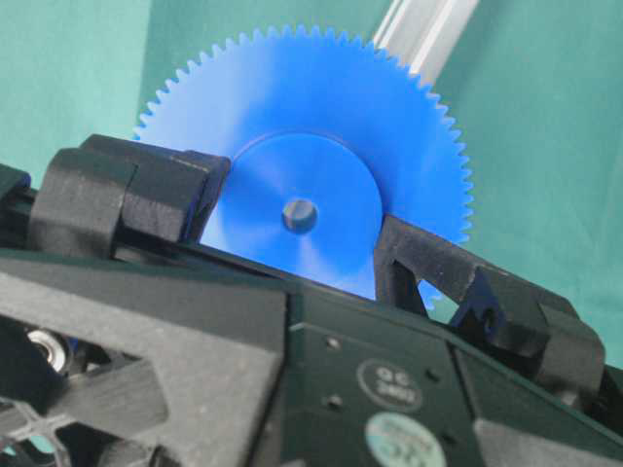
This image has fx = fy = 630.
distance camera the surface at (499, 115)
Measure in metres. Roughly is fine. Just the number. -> 0.27
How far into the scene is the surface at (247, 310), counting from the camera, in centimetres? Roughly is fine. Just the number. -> 10
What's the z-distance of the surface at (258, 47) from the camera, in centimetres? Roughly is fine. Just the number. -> 17
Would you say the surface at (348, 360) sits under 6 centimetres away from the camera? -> No
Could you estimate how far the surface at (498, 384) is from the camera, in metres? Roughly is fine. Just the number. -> 0.10
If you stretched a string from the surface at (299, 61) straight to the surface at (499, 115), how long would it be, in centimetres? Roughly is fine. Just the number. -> 14
